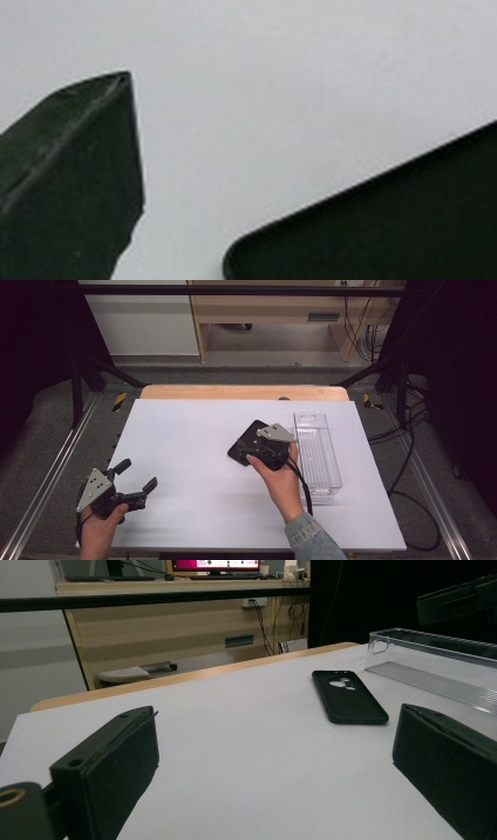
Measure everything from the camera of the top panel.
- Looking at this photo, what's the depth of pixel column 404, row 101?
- 0.293 meters
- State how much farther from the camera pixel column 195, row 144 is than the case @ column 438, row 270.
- 0.061 meters
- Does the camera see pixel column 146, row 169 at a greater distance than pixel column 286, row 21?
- no
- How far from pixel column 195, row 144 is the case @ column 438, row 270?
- 0.121 meters
